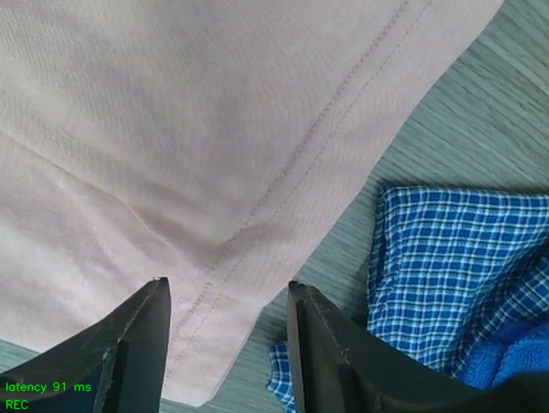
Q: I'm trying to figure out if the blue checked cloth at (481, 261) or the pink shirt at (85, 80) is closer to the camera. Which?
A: the pink shirt
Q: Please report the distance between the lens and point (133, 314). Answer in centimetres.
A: approx. 10.8 centimetres
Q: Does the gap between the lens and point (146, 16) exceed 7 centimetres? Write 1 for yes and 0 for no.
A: 1
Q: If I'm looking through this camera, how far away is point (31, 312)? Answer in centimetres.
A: approx. 18.7 centimetres
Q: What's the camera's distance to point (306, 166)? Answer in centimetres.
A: approx. 18.5 centimetres
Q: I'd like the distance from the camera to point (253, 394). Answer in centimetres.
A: approx. 23.5 centimetres
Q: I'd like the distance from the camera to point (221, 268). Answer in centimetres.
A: approx. 17.8 centimetres
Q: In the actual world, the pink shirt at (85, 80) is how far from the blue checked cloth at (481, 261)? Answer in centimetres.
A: approx. 16.7 centimetres
